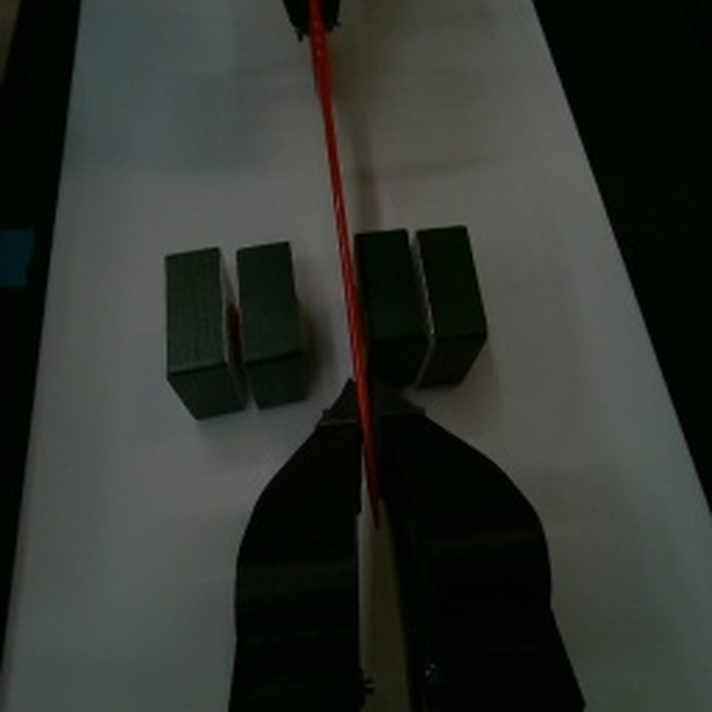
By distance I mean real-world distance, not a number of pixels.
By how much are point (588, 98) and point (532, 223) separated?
0.226ft

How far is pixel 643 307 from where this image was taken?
19.2cm

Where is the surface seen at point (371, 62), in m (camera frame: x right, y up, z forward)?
(0.007, 0.112, 0.218)

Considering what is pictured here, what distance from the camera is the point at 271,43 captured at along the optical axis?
218mm

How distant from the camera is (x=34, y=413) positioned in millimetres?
166

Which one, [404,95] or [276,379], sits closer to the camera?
[276,379]

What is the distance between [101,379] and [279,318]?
0.080 m

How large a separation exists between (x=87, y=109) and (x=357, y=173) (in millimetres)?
129

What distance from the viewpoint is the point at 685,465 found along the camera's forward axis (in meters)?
0.173

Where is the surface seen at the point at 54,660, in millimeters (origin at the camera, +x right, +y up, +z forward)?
(-101, -76, 144)

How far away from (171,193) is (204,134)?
0.027 m

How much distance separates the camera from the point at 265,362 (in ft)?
0.465

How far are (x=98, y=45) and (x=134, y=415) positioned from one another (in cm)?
14.6

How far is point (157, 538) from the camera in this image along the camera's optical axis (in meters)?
0.156

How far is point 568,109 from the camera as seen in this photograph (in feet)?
0.713

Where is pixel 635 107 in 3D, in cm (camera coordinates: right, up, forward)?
(14.3, 9.7, 22.1)

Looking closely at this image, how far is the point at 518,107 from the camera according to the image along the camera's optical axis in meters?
0.216

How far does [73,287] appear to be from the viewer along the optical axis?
180 mm

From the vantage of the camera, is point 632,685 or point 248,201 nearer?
point 632,685

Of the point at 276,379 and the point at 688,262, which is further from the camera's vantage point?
the point at 688,262

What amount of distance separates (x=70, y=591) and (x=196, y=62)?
0.598ft
